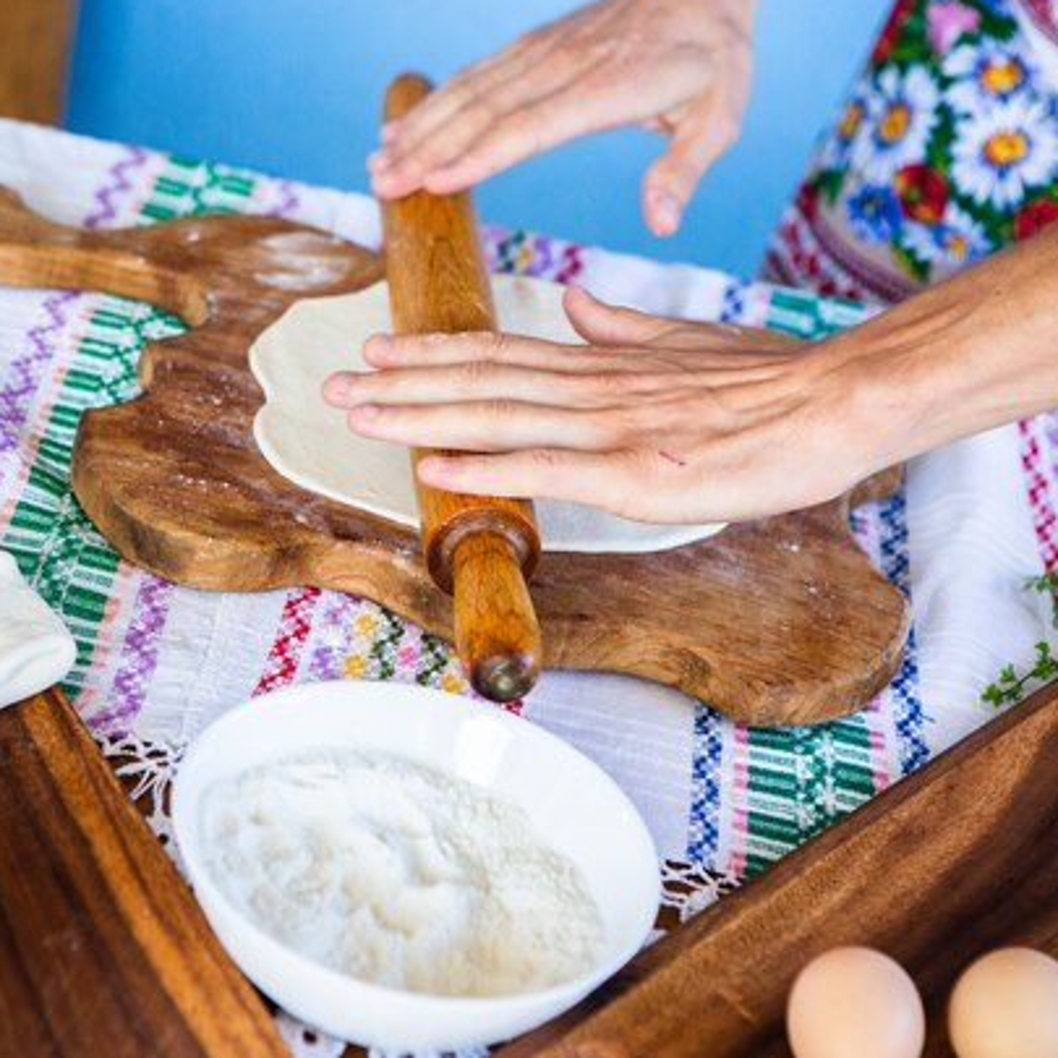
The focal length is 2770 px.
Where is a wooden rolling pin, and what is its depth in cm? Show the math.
Pixel: (461, 521)
Edges: (403, 77), (508, 698)
Apparent size = √((508 - 403)² + (698 - 77)²) = 630 px
Actual size ≈ 20.7 cm
Distance = focal length × actual size / apparent size = 2770 × 20.7 / 630 = 91.0 cm
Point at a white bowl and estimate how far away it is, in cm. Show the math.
Pixel: (450, 751)
Edges: (178, 787), (654, 902)
Apparent size = √((654 - 178)² + (902 - 787)²) = 490 px
Actual size ≈ 14.8 cm
Distance = focal length × actual size / apparent size = 2770 × 14.8 / 490 = 83.7 cm
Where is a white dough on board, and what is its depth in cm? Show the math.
Pixel: (385, 463)
Edges: (249, 359), (714, 531)
Apparent size = √((714 - 249)² + (531 - 359)²) = 496 px
Actual size ≈ 17.9 cm
Distance = focal length × actual size / apparent size = 2770 × 17.9 / 496 = 100.0 cm
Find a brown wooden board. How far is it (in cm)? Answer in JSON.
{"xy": [275, 534], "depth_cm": 94.8}
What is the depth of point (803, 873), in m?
0.857
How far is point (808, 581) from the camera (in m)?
0.989
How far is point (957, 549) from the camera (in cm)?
105.0
